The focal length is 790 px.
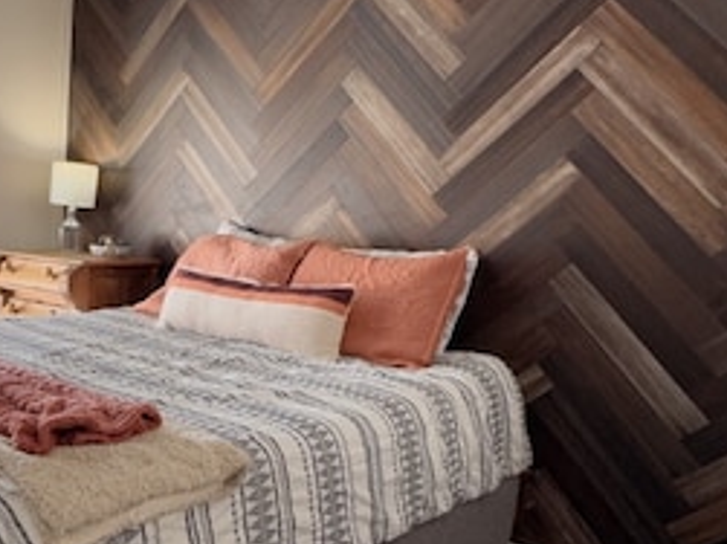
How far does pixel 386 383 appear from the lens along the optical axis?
7.68 feet

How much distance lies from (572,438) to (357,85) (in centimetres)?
154

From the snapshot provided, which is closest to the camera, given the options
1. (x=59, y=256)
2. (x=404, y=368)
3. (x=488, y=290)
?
(x=404, y=368)

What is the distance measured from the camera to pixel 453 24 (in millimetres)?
3122

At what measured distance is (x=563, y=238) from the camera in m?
2.95

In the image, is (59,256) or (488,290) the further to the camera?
(59,256)

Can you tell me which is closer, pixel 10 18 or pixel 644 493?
pixel 644 493

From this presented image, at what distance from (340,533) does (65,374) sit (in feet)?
2.66

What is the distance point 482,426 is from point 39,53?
3003mm

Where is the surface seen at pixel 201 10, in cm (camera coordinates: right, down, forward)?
(-77, -123, 370)

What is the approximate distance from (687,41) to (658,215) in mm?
521

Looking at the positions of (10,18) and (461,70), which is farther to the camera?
(10,18)

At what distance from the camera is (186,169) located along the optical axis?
3.78 m

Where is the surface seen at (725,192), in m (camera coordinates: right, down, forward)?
(1.01, -0.22, 2.73)

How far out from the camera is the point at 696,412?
278 centimetres

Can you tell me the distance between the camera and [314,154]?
3.42 m

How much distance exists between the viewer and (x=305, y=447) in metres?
1.78

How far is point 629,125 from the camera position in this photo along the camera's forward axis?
285 centimetres

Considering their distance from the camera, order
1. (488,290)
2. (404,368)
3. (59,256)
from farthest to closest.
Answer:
1. (59,256)
2. (488,290)
3. (404,368)

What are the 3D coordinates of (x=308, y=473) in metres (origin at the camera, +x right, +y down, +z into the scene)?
(-0.13, 0.45, 1.77)

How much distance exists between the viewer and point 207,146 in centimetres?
371

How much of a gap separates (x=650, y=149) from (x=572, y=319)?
0.58 m

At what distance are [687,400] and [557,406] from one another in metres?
0.37
